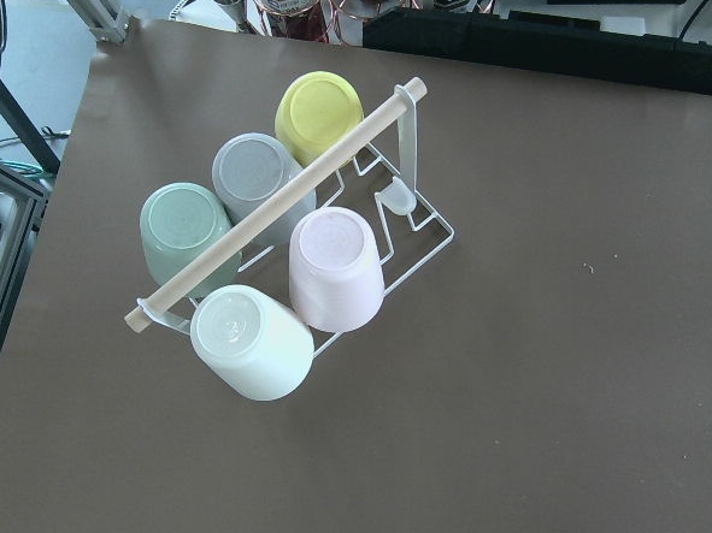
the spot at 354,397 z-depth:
20 in
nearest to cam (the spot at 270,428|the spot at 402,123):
the spot at 402,123
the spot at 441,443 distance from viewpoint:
19 in
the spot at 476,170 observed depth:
21 in
